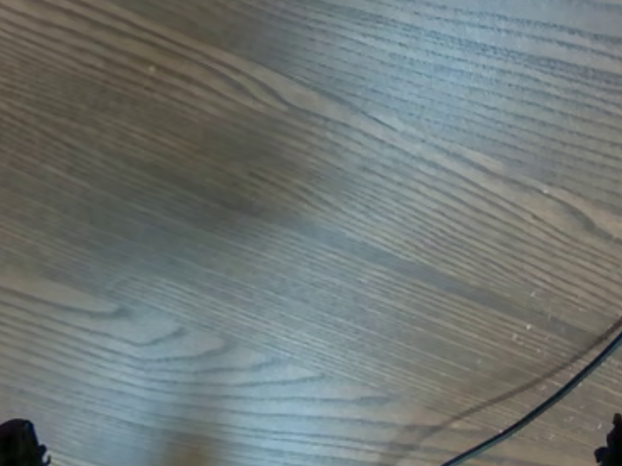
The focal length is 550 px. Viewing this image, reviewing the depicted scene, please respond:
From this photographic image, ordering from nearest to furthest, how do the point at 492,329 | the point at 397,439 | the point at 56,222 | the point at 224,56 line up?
the point at 224,56 < the point at 56,222 < the point at 492,329 < the point at 397,439

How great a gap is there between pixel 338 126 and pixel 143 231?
0.422 feet

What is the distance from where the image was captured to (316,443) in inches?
14.64

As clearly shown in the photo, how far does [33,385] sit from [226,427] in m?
0.129

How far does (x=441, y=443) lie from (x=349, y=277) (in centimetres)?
14.1

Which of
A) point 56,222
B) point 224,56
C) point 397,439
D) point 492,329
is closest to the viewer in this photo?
point 224,56

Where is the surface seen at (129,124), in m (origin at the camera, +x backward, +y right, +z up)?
(-0.305, -0.100, 0.059)

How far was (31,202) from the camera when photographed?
1.040ft

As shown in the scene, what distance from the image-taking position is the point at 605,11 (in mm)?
297

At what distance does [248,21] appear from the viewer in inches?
11.50

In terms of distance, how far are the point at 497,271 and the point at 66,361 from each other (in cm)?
27.8

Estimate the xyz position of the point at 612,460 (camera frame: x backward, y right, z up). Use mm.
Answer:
(-90, 50, -38)

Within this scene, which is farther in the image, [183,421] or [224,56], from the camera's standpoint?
[183,421]

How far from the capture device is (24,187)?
31.4 centimetres

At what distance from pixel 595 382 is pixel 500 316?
0.285 ft

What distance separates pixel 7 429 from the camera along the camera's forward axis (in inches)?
3.39

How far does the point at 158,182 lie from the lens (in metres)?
0.315

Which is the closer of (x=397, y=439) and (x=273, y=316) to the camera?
(x=273, y=316)

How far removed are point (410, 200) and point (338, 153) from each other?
5.1 centimetres

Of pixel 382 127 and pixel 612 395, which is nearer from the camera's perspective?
pixel 382 127

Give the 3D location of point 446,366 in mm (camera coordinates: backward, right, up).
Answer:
(-357, 88, -88)

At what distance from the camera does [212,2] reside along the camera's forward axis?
0.949 ft

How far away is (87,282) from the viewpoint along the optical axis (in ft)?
1.091
